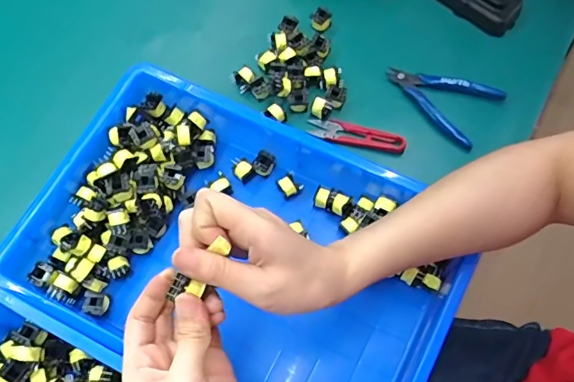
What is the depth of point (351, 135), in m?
0.501
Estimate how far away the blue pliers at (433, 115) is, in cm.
52.1
